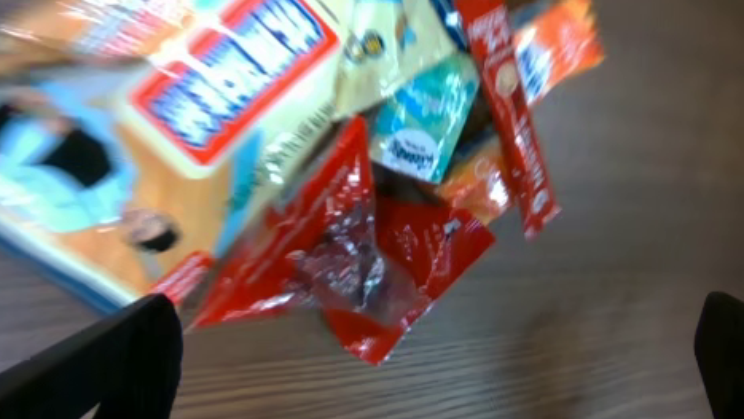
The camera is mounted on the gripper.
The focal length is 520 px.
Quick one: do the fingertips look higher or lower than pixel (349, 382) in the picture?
higher
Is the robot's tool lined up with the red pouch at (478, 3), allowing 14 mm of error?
nope
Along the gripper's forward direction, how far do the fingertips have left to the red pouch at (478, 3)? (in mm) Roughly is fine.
about 205 mm
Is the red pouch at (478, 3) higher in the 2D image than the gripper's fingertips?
yep
